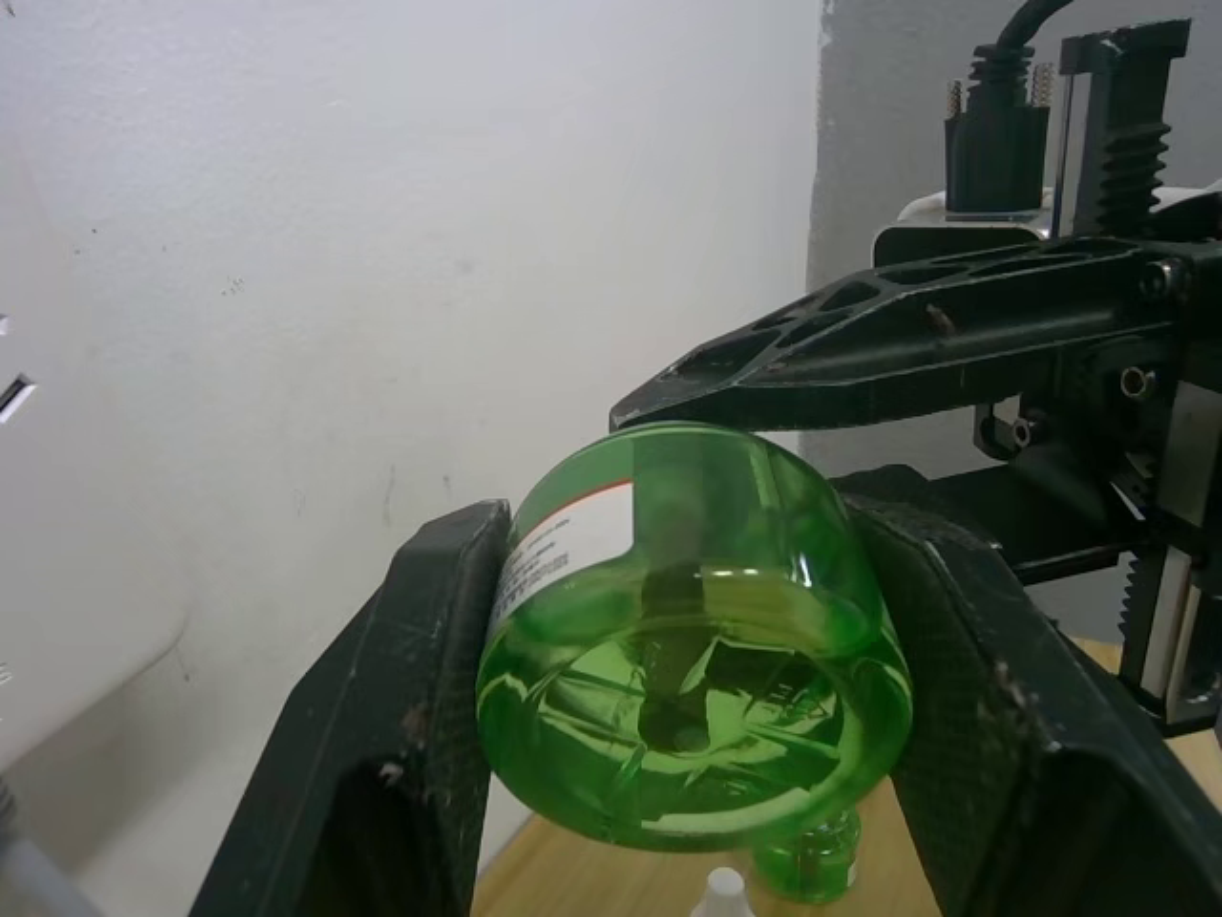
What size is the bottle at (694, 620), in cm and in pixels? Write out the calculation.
Actual size: about 4.6 cm
Edges: (694, 425), (694, 851)
Apparent size = 851 - 425 = 426 px
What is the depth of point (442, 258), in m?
0.307
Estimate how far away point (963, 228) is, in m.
0.132
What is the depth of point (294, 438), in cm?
26.6
